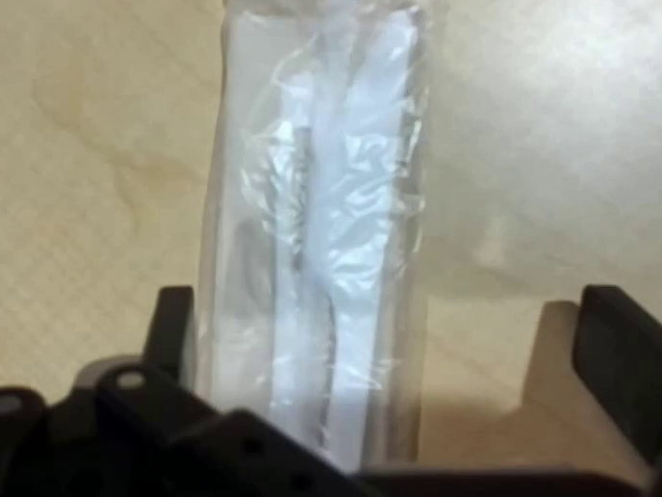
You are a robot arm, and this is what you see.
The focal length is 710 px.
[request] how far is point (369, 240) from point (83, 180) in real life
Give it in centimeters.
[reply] 7.8 cm
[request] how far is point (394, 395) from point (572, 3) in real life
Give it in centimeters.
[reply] 10.5 cm
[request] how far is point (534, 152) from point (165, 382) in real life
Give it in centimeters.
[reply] 11.0 cm
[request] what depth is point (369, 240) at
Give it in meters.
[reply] 0.180 m
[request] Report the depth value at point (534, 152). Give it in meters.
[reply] 0.178 m
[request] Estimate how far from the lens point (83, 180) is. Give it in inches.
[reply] 7.3 in
